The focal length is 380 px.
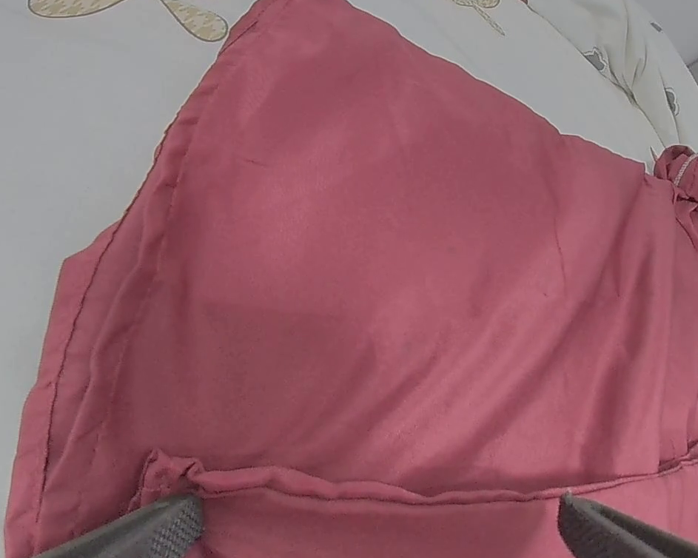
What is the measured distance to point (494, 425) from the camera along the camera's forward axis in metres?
0.114

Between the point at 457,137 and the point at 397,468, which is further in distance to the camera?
the point at 457,137

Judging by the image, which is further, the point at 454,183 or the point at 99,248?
the point at 454,183

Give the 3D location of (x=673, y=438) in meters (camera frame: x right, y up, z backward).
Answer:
(0.185, -0.088, -0.162)

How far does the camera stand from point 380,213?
0.122m

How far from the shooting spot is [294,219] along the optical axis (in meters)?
0.106

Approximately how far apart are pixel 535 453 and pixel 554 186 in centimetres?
13.0

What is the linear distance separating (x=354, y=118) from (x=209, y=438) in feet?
0.362

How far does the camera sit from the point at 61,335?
73 millimetres

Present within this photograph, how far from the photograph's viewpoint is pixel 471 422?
11.0 centimetres

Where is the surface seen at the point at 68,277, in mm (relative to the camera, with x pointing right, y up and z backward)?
(-65, 1, -78)

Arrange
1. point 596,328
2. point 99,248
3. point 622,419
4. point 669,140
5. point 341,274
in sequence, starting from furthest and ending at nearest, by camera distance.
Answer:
point 669,140
point 596,328
point 622,419
point 341,274
point 99,248

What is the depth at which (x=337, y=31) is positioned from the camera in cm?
14.3

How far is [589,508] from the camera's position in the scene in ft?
0.228

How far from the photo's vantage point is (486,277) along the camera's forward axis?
13.5cm

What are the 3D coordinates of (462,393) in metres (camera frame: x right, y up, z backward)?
(0.035, -0.035, -0.112)

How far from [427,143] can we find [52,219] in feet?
0.419

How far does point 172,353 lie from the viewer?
0.079m

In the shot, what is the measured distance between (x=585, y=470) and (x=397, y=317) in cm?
10.1

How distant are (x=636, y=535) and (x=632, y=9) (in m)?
0.609

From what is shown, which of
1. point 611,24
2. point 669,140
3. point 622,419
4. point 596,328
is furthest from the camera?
point 669,140

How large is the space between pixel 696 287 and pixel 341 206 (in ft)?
1.144

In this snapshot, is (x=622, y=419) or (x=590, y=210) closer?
(x=622, y=419)
